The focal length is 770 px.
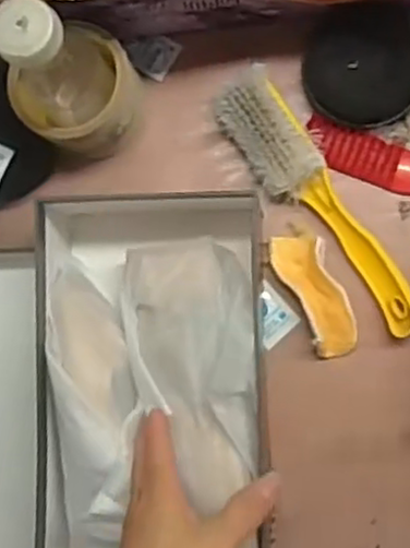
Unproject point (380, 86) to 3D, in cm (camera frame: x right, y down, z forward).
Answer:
(13.2, -14.1, 56.1)

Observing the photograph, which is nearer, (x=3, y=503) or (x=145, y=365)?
(x=145, y=365)

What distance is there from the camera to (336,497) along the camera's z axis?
587mm

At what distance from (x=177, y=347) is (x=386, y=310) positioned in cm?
16.1

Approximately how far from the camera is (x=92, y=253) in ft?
2.017

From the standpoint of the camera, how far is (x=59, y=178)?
0.621 metres

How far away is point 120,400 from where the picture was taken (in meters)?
0.538

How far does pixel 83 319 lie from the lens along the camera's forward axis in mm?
548

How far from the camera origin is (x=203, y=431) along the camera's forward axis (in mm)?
514

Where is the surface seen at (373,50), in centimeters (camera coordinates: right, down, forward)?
(12.6, -16.7, 55.6)

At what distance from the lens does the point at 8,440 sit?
615mm

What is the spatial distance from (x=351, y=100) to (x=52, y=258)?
0.253 meters

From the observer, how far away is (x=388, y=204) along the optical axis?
592 mm

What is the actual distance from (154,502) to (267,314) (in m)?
0.191

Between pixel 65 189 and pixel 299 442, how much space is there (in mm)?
270

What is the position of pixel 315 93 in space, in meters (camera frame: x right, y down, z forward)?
(0.086, -0.140, 0.581)

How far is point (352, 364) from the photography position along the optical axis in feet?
1.923

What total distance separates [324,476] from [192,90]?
1.045 feet

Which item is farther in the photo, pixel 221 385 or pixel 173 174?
pixel 173 174

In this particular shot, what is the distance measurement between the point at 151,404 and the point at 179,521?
0.111 metres
